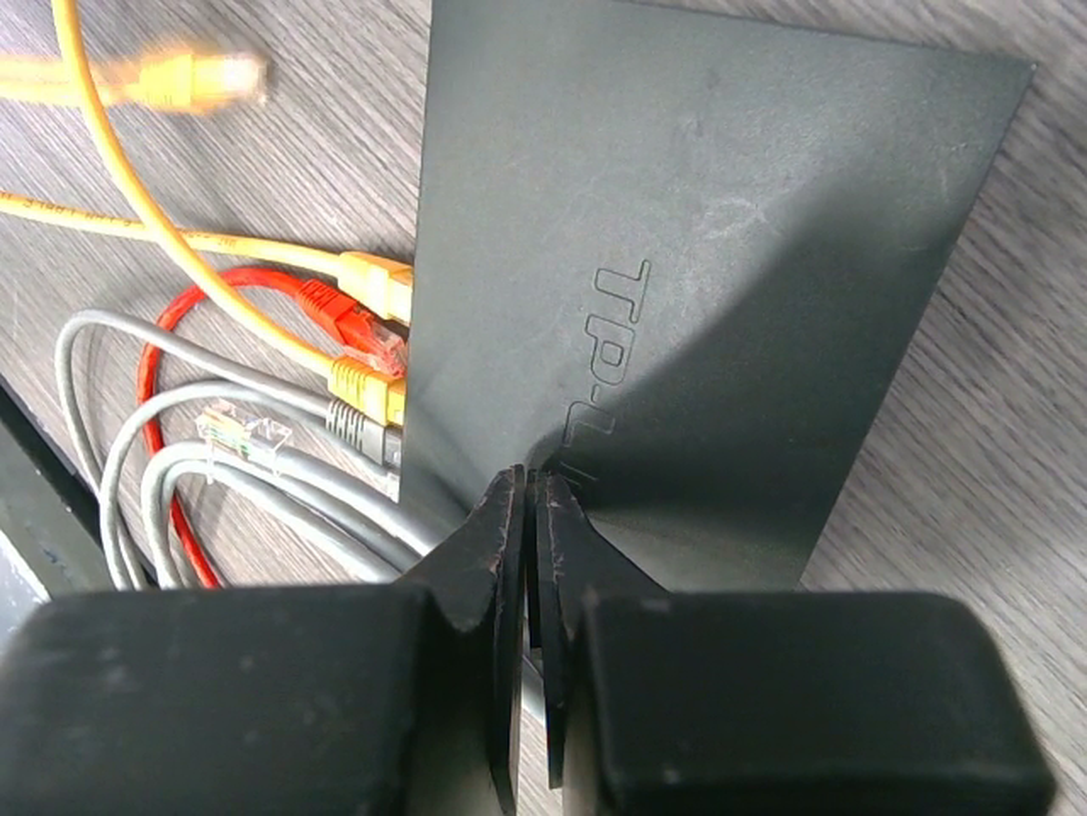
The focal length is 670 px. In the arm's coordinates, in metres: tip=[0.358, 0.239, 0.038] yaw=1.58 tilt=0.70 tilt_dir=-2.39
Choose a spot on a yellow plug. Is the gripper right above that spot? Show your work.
Yellow plug: at (377, 281)
Going straight down, the gripper lands at: (536, 485)
Offset right in the picture ≈ -0.055 m
Offset up in the picture ≈ 0.038 m
Picture right, in the arm's axes = (cos(yaw), sin(yaw)) = (cos(1.58), sin(1.58)) = (-0.009, 1.000)
Picture up, in the arm's axes = (-sin(yaw), cos(yaw)) = (-1.000, -0.009)
Move = offset right × picture right + offset up × picture up = -0.055 × (-0.009, 1.000) + 0.038 × (-1.000, -0.009) = (-0.038, -0.055) m
Target = tip + move = (0.358, 0.239) + (-0.038, -0.055) = (0.320, 0.184) m
Length of the move = √((-0.038)² + (-0.055)²) = 0.067 m
Lined up (within 0.02 m)? 0.067 ≥ 0.02, so no
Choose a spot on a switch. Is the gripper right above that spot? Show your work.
Switch: at (680, 289)
Going straight down, the gripper lands at: (536, 485)
Offset right in the picture ≈ 0.030 m
Offset up in the picture ≈ 0.048 m
Picture right, in the arm's axes = (cos(yaw), sin(yaw)) = (cos(1.58), sin(1.58)) = (-0.009, 1.000)
Picture up, in the arm's axes = (-sin(yaw), cos(yaw)) = (-1.000, -0.009)
Move = offset right × picture right + offset up × picture up = 0.030 × (-0.009, 1.000) + 0.048 × (-1.000, -0.009) = (-0.048, 0.030) m
Target = tip + move = (0.358, 0.239) + (-0.048, 0.030) = (0.310, 0.269) m
Length of the move = √((-0.048)² + 0.030²) = 0.057 m
Lined up (within 0.02 m)? 0.057 ≥ 0.02, so no
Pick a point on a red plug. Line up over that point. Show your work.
Red plug: at (347, 322)
Going straight down, the gripper lands at: (536, 485)
Offset right in the picture ≈ -0.068 m
Offset up in the picture ≈ 0.025 m
Picture right, in the arm's axes = (cos(yaw), sin(yaw)) = (cos(1.58), sin(1.58)) = (-0.009, 1.000)
Picture up, in the arm's axes = (-sin(yaw), cos(yaw)) = (-1.000, -0.009)
Move = offset right × picture right + offset up × picture up = -0.068 × (-0.009, 1.000) + 0.025 × (-1.000, -0.009) = (-0.024, -0.068) m
Target = tip + move = (0.358, 0.239) + (-0.024, -0.068) = (0.334, 0.171) m
Length of the move = √((-0.024)² + (-0.068)²) = 0.072 m
Already lined up (within 0.02 m)? 0.072 ≥ 0.02, so no
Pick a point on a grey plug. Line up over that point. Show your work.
Grey plug: at (362, 429)
Going straight down, the gripper lands at: (536, 485)
Offset right in the picture ≈ -0.062 m
Offset up in the picture ≈ -0.004 m
Picture right, in the arm's axes = (cos(yaw), sin(yaw)) = (cos(1.58), sin(1.58)) = (-0.009, 1.000)
Picture up, in the arm's axes = (-sin(yaw), cos(yaw)) = (-1.000, -0.009)
Move = offset right × picture right + offset up × picture up = -0.062 × (-0.009, 1.000) + (-0.004) × (-1.000, -0.009) = (0.005, -0.062) m
Target = tip + move = (0.358, 0.239) + (0.005, -0.062) = (0.363, 0.177) m
Length of the move = √(0.005² + (-0.062)²) = 0.062 m
Already lined up (within 0.02 m)? 0.062 ≥ 0.02, so no
